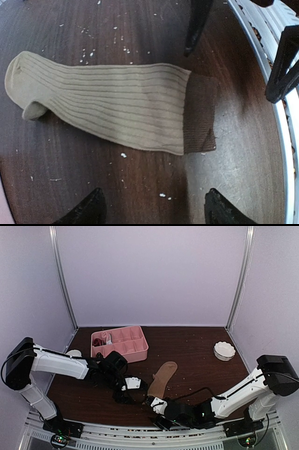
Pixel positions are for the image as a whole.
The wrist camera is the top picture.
| the tan sock at (x=107, y=107) vs the spot at pixel (x=99, y=29) nearer camera | The tan sock at (x=107, y=107). |
| the spot at pixel (x=273, y=111) depth | 13 centimeters. |
| lens-to-spot at pixel (x=74, y=66) distance | 17 centimeters. |
